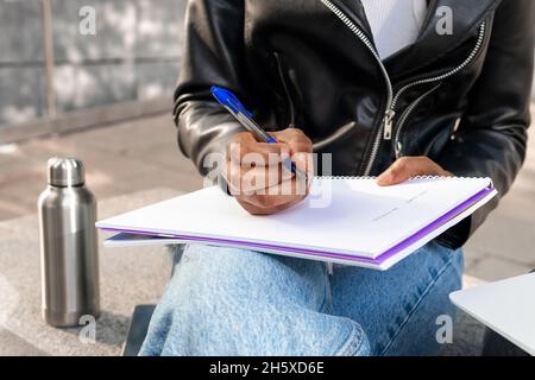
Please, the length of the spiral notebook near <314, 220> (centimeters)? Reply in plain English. That's around 32.6 centimeters.
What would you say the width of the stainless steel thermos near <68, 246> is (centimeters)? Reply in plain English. Just about 6.8 centimeters.
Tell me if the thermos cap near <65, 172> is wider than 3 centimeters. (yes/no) Yes.
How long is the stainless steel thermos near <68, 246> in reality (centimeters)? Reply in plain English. About 20.9 centimeters, I think.
